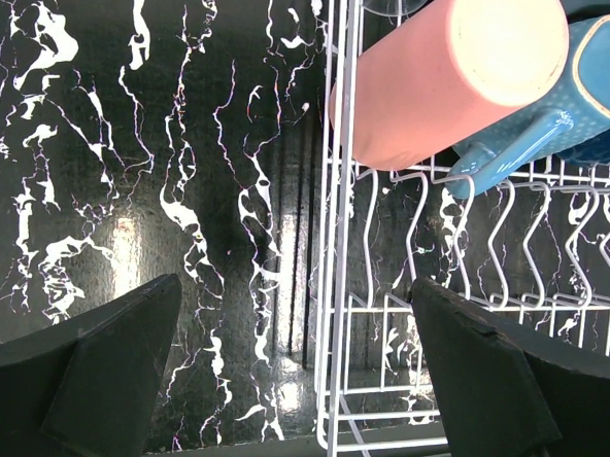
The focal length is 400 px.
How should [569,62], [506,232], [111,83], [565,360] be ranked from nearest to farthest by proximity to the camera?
1. [565,360]
2. [569,62]
3. [111,83]
4. [506,232]

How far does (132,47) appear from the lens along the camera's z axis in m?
0.273

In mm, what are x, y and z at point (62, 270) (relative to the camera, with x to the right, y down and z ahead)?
(-165, 28, 269)

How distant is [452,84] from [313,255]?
17.0 cm

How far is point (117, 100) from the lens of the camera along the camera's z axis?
27.2 cm

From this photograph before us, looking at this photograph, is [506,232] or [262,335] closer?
[262,335]

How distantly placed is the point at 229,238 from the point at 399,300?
14.2 cm

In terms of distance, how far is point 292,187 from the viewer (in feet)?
0.994

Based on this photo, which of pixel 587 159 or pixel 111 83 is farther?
pixel 587 159

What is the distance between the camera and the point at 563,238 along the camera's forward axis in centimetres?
36.2

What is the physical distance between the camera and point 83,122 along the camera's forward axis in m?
0.268

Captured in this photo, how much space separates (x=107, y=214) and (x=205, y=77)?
0.118 meters

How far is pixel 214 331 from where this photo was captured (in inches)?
11.61

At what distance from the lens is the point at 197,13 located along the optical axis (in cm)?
28.2

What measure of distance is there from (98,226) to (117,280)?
3.9cm

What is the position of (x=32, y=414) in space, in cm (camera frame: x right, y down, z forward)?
(-4.5, 3.1, 6.6)

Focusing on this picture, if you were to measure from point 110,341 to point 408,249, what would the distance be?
0.268 meters

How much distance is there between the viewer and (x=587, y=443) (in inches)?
2.43

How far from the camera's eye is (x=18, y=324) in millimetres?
265

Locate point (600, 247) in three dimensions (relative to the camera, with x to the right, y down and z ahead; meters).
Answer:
(0.275, 0.018, 0.372)

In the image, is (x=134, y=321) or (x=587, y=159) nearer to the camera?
(x=134, y=321)

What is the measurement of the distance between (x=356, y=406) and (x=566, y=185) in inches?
10.45

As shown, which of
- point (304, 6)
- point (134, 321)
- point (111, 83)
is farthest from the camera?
point (304, 6)
